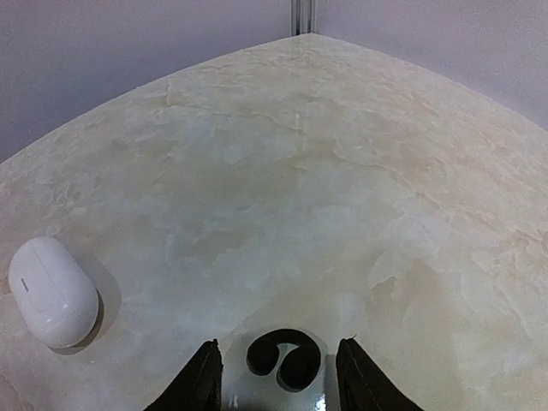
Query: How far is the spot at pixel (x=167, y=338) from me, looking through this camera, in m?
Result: About 0.108 meters.
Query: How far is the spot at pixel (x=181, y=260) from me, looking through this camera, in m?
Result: About 0.135 meters.
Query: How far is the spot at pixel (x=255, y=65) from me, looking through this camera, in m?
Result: About 0.310 meters.
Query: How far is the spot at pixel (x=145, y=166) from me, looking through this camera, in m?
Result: About 0.186 meters.
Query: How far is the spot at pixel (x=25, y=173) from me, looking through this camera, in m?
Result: About 0.191 meters.
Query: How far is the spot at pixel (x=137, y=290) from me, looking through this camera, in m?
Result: About 0.123 meters.
